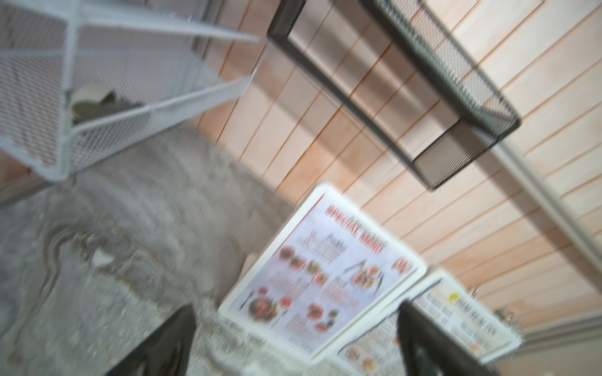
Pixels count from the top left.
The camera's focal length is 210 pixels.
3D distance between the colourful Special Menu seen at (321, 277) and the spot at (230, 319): 135 mm.
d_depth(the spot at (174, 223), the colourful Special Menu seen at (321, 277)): 59 mm.
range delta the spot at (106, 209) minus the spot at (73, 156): 131 mm.
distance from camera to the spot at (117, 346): 208 mm.
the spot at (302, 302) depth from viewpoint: 271 mm.
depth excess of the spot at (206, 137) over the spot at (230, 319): 198 mm.
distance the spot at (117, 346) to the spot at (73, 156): 180 mm.
